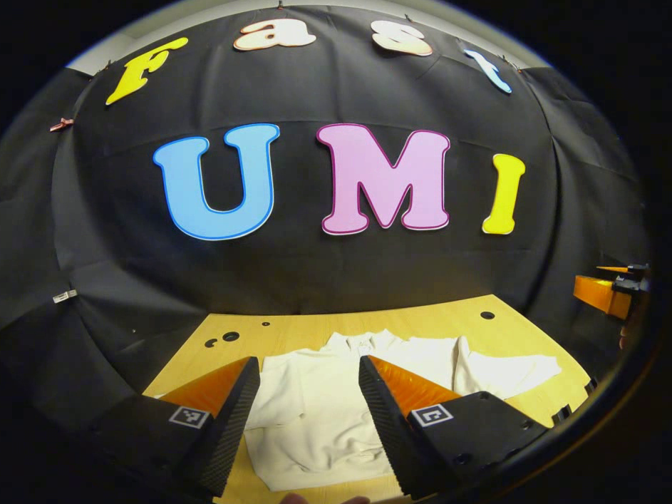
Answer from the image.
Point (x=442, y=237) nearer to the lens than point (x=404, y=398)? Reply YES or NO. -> NO
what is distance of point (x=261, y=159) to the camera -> Approximately 46.1cm.
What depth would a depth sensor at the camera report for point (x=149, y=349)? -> 54.7cm.
